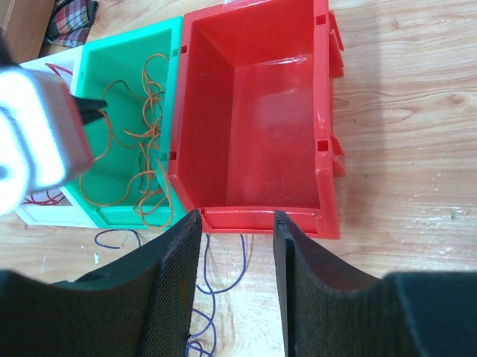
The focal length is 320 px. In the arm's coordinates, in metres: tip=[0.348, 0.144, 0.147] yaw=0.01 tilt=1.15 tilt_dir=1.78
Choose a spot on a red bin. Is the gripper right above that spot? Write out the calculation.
Red bin: pixel (255, 165)
Where the gripper would land: (310, 235)
Offset right in the image: about -0.048 m
Offset up in the image: about 0.065 m
Image right, in the arm's axes = (cos(yaw), sin(yaw)) = (cos(0.01), sin(0.01)) = (1.000, 0.010)
Image up, in the arm's axes = (-sin(yaw), cos(yaw)) = (-0.010, 1.000)
Move = offset right * image right + offset up * image up = -0.048 * (1.000, 0.010) + 0.065 * (-0.010, 1.000) = (-0.049, 0.065) m
New position = tip + move = (0.348, 0.144) + (-0.049, 0.065) = (0.299, 0.209) m
Distance to move = sqrt((-0.049)^2 + 0.065^2) = 0.081 m
Lined up (within 0.02 m)? 0.081 >= 0.02, so no
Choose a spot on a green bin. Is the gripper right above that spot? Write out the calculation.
Green bin: pixel (115, 57)
Where the gripper would land: (310, 235)
Offset right in the image: about -0.169 m
Offset up in the image: about 0.173 m
Image right, in the arm's axes = (cos(yaw), sin(yaw)) = (cos(0.01), sin(0.01)) = (1.000, 0.010)
Image up, in the arm's axes = (-sin(yaw), cos(yaw)) = (-0.010, 1.000)
Move = offset right * image right + offset up * image up = -0.169 * (1.000, 0.010) + 0.173 * (-0.010, 1.000) = (-0.171, 0.171) m
New position = tip + move = (0.348, 0.144) + (-0.171, 0.171) = (0.177, 0.315) m
Distance to move = sqrt((-0.171)^2 + 0.171^2) = 0.242 m
Lined up (within 0.02 m)? 0.242 >= 0.02, so no
